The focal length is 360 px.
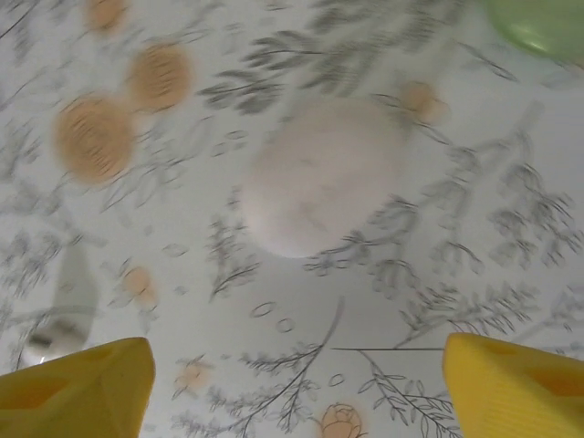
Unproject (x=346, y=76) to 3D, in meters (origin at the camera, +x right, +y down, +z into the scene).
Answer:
(0.020, -0.054, 0.135)

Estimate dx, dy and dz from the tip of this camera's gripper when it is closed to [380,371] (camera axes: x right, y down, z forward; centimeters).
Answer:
(3.3, 2.5, 4.8)

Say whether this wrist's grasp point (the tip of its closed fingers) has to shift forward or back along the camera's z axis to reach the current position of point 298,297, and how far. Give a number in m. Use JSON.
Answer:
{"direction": "forward", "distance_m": 0.051}

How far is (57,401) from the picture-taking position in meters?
0.06

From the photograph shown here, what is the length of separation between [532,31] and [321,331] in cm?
12.8

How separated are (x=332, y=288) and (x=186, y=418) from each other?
9.0cm

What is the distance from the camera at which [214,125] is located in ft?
0.48

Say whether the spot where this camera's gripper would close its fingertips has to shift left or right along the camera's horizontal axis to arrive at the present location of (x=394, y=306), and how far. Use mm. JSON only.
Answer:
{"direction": "right", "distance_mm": 38}

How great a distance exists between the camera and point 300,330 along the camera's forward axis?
0.15 meters

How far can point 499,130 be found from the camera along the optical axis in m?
0.13

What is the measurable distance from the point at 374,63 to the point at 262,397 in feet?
0.47

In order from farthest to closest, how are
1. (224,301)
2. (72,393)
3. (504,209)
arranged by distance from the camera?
(224,301), (504,209), (72,393)

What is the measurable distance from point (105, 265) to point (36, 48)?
0.10m

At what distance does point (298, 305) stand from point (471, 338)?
0.07 m

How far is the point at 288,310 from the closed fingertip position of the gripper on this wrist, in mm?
53

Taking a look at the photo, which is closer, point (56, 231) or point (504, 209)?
point (504, 209)

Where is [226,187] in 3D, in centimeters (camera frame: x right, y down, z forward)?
(-2.8, -1.3, 14.7)

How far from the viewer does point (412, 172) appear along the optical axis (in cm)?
13.3

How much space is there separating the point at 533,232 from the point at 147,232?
0.501 ft

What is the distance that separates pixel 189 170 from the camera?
149 millimetres

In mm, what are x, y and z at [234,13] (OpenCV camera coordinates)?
(-24, -82, 140)

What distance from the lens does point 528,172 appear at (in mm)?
126

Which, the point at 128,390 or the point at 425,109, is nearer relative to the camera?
the point at 128,390

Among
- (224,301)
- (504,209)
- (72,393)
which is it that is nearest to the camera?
(72,393)

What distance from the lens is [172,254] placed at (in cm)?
15.3

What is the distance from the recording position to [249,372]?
15.1 cm

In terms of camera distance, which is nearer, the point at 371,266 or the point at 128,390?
the point at 128,390
